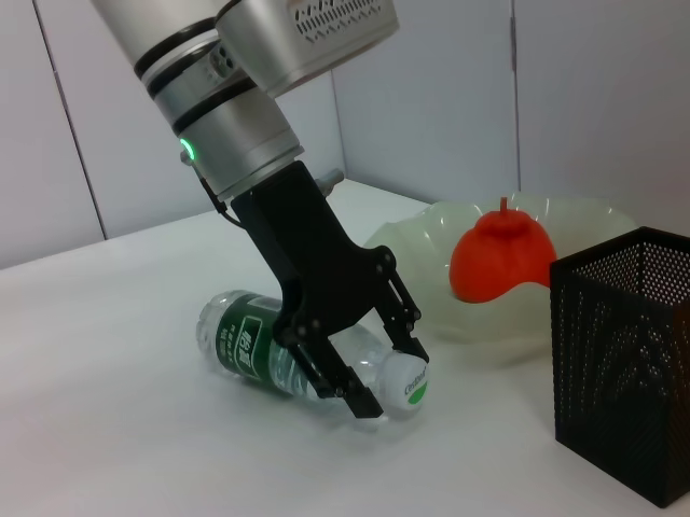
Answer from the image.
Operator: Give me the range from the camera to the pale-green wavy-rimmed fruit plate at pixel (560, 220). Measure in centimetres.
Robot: ~57.9 centimetres
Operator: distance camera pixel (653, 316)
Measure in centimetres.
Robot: ~28.7 centimetres
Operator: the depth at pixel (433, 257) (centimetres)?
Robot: ~59.8 centimetres
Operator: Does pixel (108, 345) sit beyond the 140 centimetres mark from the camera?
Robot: no
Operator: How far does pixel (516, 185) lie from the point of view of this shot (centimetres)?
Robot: ~66.9 centimetres
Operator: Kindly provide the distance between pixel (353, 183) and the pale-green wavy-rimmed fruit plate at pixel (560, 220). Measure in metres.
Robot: ~0.423 metres
